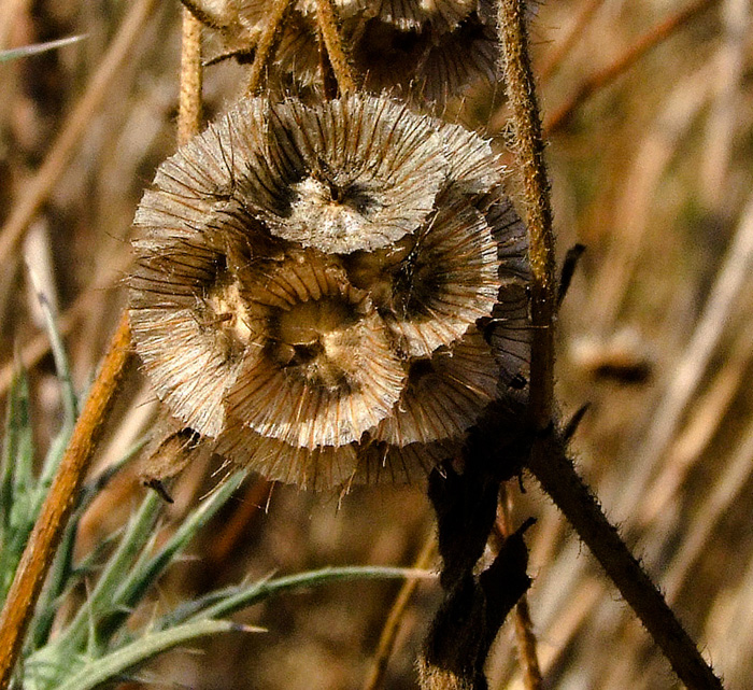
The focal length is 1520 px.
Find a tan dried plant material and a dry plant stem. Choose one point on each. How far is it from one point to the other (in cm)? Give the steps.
Tan dried plant material: at (329, 290), depth ~ 9.3 cm
Dry plant stem: at (619, 562), depth ~ 10.0 cm
Offset across the image ~ 2.6 cm
Depth offset = 10.0 - 9.3 = 0.7 cm
Total distance = sqrt(offset across the image**2 + depth offset**2) = sqrt(2.6**2 + 0.7**2) = 2.7 cm
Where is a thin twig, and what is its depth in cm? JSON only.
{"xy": [189, 80], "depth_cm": 10.4}
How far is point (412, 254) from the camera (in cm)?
9.3
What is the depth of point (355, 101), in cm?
9.2
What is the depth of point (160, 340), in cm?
9.5
